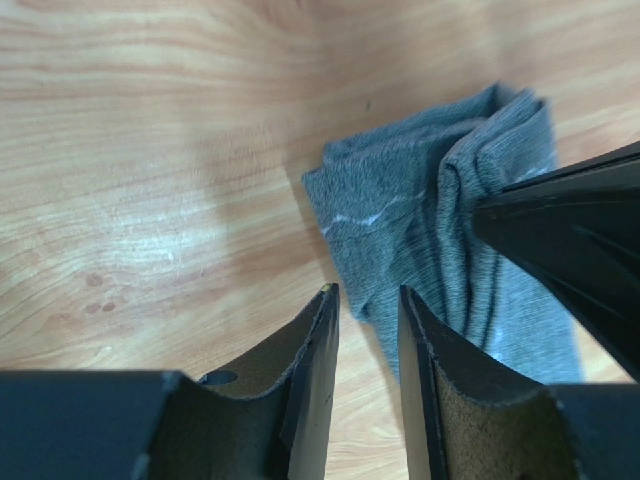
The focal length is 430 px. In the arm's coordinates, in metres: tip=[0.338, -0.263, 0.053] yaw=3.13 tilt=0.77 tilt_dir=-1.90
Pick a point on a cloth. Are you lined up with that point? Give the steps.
Cloth: at (399, 185)
Spot straight below the gripper: (353, 285)
Offset right in the picture ~ 0.015 m
Offset up in the picture ~ 0.039 m
Picture right, in the arm's axes = (cos(yaw), sin(yaw)) = (cos(3.13), sin(3.13)) = (-1.000, 0.012)
Picture up, in the arm's axes = (-sin(yaw), cos(yaw)) = (-0.012, -1.000)
Move = offset right * picture right + offset up * picture up = 0.015 * (-1.000, 0.012) + 0.039 * (-0.012, -1.000) = (-0.015, -0.039) m
Target = tip + move = (0.338, -0.263) + (-0.015, -0.039) = (0.323, -0.302) m
Length of the move = sqrt((-0.015)**2 + (-0.039)**2) = 0.042 m
Lined up (within 0.02 m)? 0.042 >= 0.02, so no
